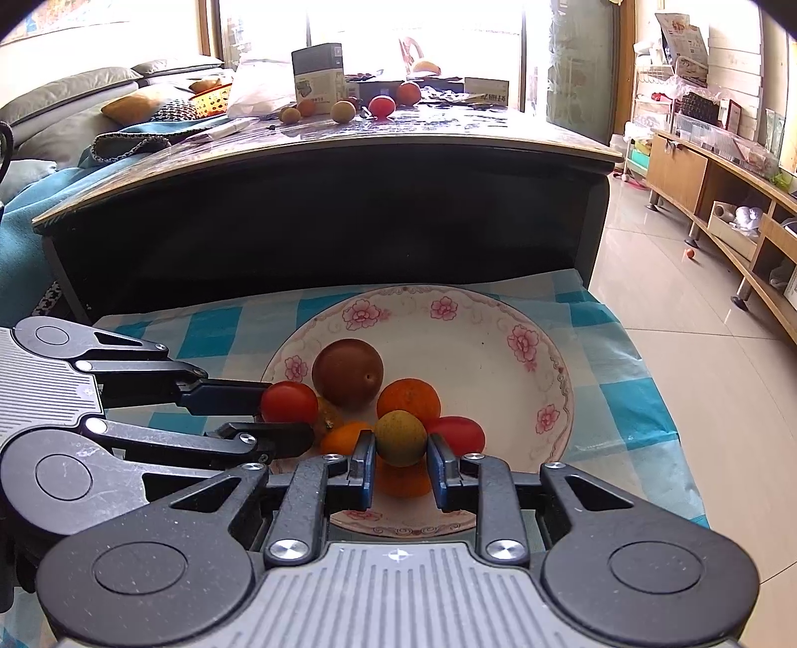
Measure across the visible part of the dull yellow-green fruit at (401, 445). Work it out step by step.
Real size ≈ 2.2 cm
Edge pixels: (396, 410), (405, 466)
Size in pixels = √((405 - 396)² + (466 - 410)²) = 57 px
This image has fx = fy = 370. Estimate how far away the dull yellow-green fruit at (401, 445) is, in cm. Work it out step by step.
Depth = focal length · real size / size in pixels = 370 · 2.2 / 57 = 14.3 cm
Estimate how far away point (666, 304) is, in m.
0.786
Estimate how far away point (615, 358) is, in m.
0.244
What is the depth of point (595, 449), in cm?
19.5
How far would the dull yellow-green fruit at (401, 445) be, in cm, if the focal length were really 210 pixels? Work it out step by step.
Depth = focal length · real size / size in pixels = 210 · 2.2 / 57 = 8.1 cm
